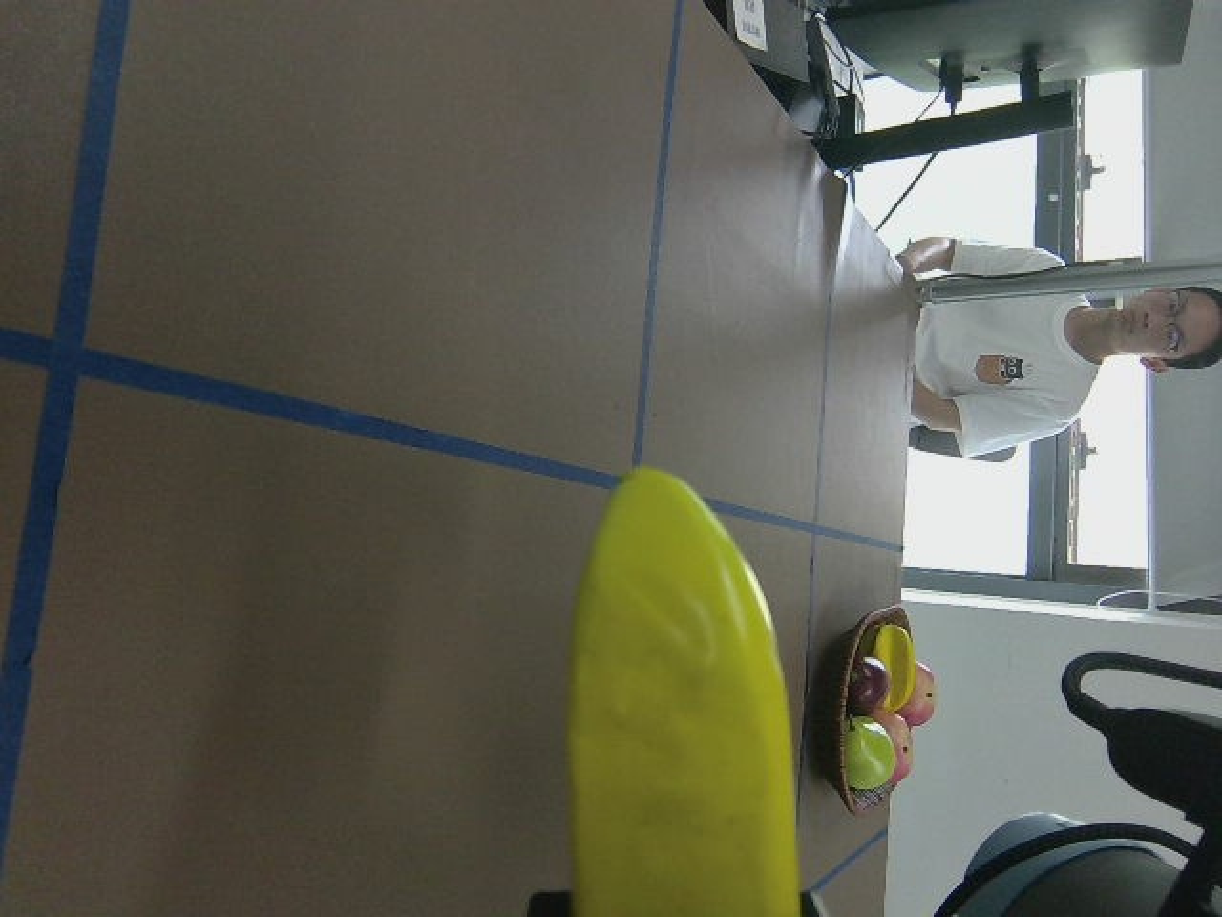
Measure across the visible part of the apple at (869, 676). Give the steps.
True span ≈ 5.9 cm
Edge pixels: (869, 656), (869, 711)
Apparent span = 711 - 656 = 55 px
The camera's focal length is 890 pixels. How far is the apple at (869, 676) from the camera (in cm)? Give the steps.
Depth = focal length · true span / apparent span = 890 · 5.9 / 55 = 95.5 cm
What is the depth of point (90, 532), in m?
0.313
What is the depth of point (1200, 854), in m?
0.228
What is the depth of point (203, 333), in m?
0.349
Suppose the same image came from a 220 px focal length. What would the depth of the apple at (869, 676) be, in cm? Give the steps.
Depth = focal length · true span / apparent span = 220 · 5.9 / 55 = 23.6 cm
